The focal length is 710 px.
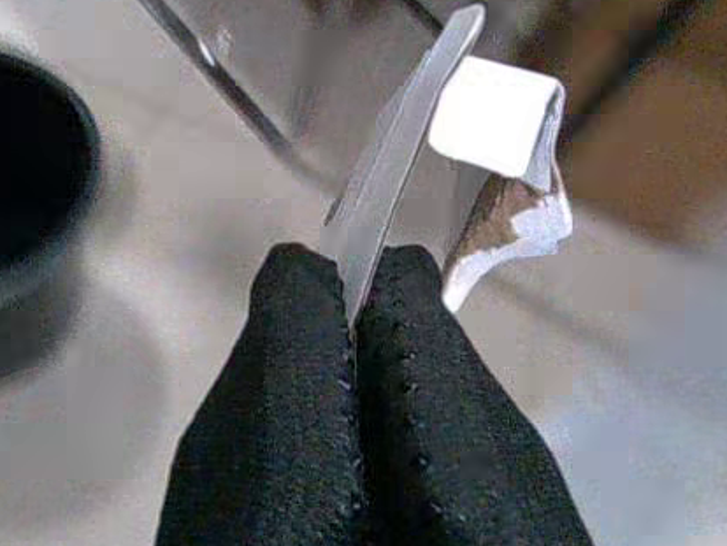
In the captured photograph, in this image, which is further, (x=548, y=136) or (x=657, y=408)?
(x=657, y=408)

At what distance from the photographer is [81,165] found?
541mm

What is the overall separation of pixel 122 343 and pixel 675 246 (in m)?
0.717

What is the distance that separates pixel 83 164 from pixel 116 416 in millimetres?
274

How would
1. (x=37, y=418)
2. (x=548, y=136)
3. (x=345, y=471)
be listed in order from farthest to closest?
1. (x=37, y=418)
2. (x=548, y=136)
3. (x=345, y=471)

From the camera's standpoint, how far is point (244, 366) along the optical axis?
69mm

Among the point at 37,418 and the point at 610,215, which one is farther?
the point at 610,215

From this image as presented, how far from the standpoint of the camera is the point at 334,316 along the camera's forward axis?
0.074 meters

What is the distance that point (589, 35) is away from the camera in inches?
31.81

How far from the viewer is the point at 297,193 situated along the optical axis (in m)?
0.855

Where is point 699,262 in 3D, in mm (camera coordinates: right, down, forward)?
(439, -17, 987)

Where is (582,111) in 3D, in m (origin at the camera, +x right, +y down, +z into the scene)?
(0.205, -0.154, 0.686)

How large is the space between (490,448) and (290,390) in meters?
0.018

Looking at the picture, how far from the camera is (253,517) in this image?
5.7cm

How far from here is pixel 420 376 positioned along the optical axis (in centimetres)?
6.8

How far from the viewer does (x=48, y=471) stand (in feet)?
2.132

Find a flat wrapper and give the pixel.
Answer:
[496, 118]

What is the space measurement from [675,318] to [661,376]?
0.084 metres
